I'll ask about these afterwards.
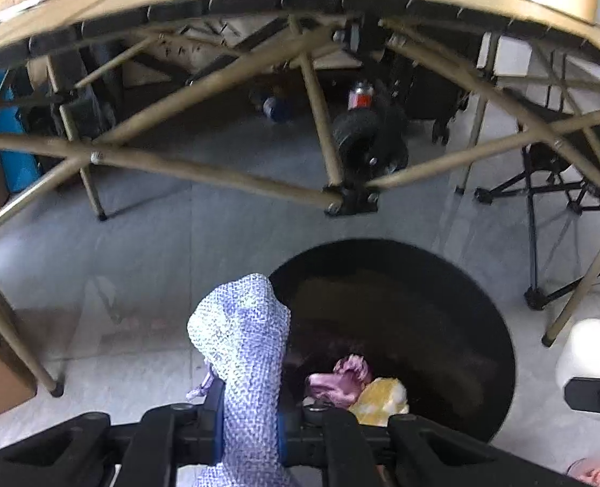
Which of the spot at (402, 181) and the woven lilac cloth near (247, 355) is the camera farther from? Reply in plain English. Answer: Out of the spot at (402, 181) and the woven lilac cloth near (247, 355), the one further from the camera is the spot at (402, 181).
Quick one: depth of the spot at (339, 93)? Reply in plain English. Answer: The scene depth at the spot at (339, 93) is 119.8 cm.
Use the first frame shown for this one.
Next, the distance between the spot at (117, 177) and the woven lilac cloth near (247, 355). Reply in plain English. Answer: A straight line from the spot at (117, 177) to the woven lilac cloth near (247, 355) would be 94.2 cm long.
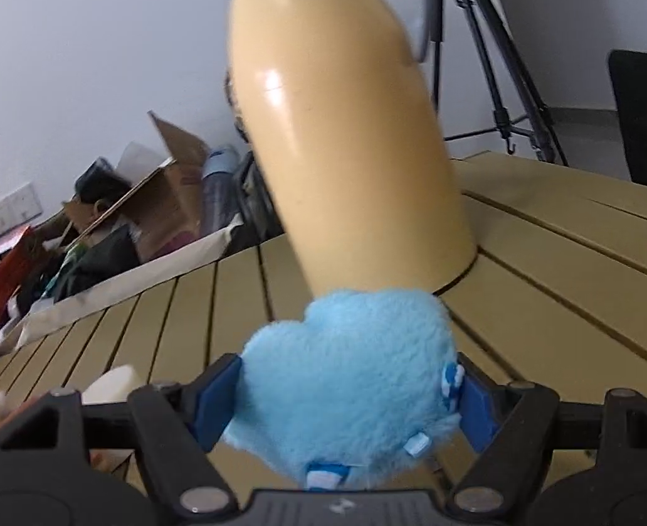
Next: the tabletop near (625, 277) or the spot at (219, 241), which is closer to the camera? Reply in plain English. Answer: Of the spot at (219, 241) and the tabletop near (625, 277), the one nearer the lens is the tabletop near (625, 277).
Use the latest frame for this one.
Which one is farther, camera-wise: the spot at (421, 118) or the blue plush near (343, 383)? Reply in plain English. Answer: Ranking the spot at (421, 118) and the blue plush near (343, 383) by depth, the farther comes out as the spot at (421, 118).
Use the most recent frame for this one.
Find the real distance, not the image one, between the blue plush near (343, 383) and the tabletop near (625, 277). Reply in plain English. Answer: The distance of the blue plush near (343, 383) from the tabletop near (625, 277) is about 22.8 cm.
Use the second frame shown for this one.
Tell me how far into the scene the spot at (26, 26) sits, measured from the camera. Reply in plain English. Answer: The distance from the camera to the spot at (26, 26) is 91.9 cm.
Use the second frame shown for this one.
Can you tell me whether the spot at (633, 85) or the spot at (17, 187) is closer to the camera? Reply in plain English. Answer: Of the two, the spot at (633, 85) and the spot at (17, 187), the one nearest the camera is the spot at (633, 85).
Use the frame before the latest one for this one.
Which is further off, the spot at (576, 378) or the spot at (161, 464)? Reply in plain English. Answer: As for the spot at (576, 378) and the spot at (161, 464), the farther away is the spot at (576, 378).
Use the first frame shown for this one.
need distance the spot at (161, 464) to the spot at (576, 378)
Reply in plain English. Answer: The 3D distance between the spot at (161, 464) and the spot at (576, 378) comes to 22.2 cm.
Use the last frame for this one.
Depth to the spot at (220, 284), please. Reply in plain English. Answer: Looking through the camera, the spot at (220, 284) is about 52.0 cm away.
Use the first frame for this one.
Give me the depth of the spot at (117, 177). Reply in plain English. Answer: The spot at (117, 177) lies at roughly 93.3 cm from the camera.
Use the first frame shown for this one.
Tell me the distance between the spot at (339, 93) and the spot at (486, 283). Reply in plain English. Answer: The spot at (486, 283) lies at a distance from the spot at (339, 93) of about 76.3 cm.
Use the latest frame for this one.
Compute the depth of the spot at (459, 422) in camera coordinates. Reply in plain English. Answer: From the lens, the spot at (459, 422) is about 11.7 cm away.
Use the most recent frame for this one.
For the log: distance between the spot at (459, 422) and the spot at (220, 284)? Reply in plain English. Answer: The Euclidean distance from the spot at (459, 422) to the spot at (220, 284) measures 43.2 cm.
